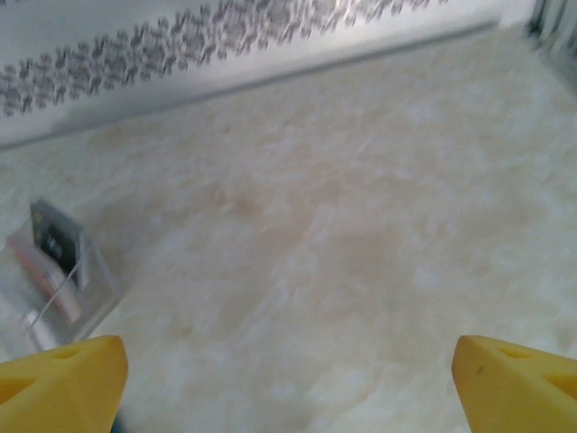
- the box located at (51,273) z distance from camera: 27.4 cm.
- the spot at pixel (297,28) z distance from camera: 46.3 cm.
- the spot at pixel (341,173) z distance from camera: 35.7 cm.
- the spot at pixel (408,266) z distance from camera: 27.9 cm.
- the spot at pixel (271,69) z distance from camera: 50.5 cm.
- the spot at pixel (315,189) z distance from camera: 35.3 cm.
